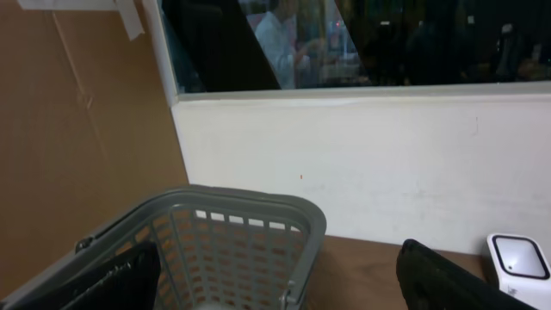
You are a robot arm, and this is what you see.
### How far must the arm move sideways so the gripper is aligned with the grey basket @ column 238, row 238? [centimetres] Answer in JSON. Positive means left.
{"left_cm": 6.2}

